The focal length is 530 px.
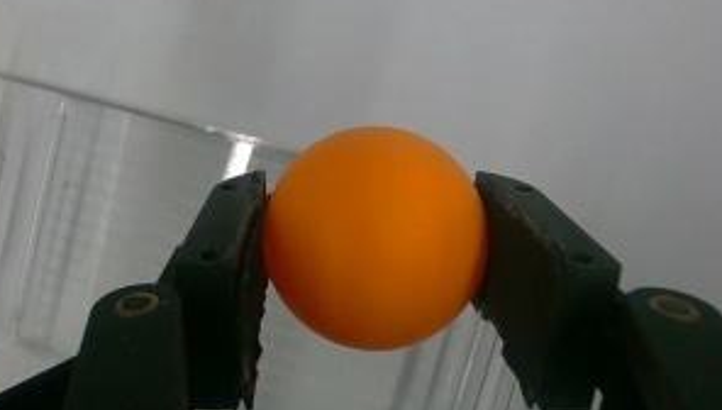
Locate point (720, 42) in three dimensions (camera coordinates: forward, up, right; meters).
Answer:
(0.247, 0.074, 0.163)

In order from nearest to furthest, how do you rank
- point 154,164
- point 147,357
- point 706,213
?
point 147,357 < point 706,213 < point 154,164

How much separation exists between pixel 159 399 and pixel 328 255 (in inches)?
1.30

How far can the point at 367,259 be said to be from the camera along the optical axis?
0.08 meters

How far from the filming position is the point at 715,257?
0.837 feet

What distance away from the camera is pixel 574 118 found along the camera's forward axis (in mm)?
259

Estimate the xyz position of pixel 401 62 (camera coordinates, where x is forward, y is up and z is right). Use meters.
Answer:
(0.268, 0.072, 0.020)

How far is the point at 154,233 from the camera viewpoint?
0.962 ft

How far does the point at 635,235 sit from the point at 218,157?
21.3 centimetres

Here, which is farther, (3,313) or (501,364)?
(3,313)

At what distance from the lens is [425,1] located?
0.26m

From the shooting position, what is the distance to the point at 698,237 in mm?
255

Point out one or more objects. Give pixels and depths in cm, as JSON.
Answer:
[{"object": "ball", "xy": [374, 237], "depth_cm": 7.8}, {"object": "tray", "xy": [37, 242], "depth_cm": 30.7}]

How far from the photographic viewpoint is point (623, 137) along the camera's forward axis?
0.842 ft

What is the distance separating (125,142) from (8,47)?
0.10 m

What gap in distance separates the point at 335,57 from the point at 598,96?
0.424 ft

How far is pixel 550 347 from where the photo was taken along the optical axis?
0.07m

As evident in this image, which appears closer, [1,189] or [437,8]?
[437,8]
